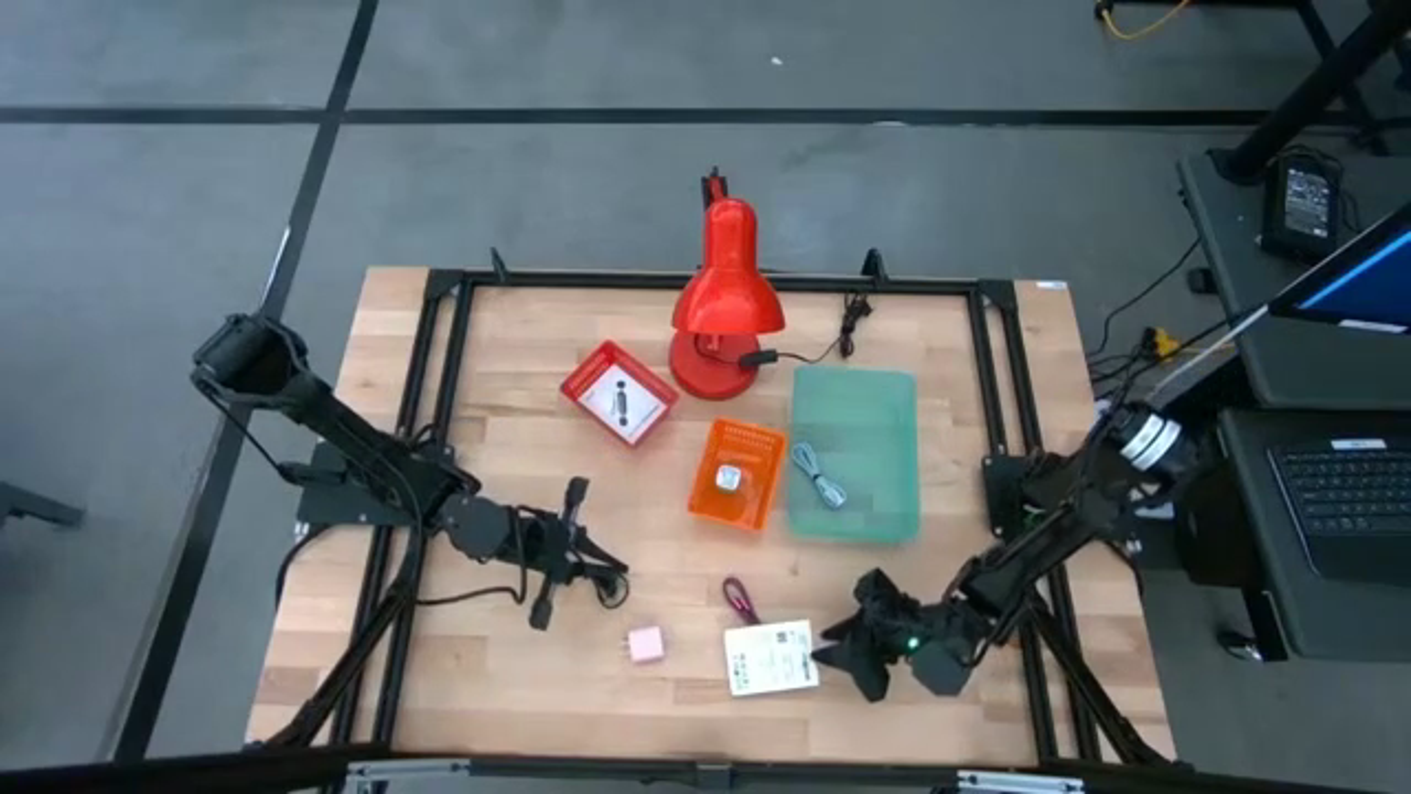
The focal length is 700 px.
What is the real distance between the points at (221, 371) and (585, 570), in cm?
43.5
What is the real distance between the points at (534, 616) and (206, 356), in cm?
43.3
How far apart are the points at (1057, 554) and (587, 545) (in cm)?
51.9
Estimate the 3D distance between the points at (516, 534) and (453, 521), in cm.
9.7
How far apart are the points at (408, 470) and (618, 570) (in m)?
0.27
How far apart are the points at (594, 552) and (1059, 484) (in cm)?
58.0
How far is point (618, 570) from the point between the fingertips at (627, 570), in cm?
1.4
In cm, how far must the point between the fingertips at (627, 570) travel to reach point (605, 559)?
3.3
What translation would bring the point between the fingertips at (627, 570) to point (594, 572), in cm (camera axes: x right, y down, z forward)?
-3.7, -0.3, -2.3
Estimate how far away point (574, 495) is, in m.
0.84
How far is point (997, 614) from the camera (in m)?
0.81
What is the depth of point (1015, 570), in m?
0.77
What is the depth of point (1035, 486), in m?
0.90
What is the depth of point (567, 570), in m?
0.83
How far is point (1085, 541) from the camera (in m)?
0.69
